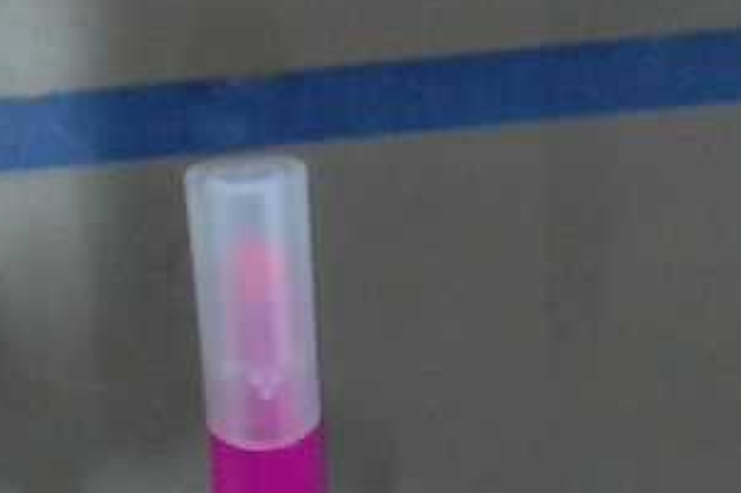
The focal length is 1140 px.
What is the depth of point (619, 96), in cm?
15.3
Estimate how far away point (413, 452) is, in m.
0.17
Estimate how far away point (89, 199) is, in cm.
15.4
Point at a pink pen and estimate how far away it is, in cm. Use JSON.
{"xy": [244, 202], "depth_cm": 14.8}
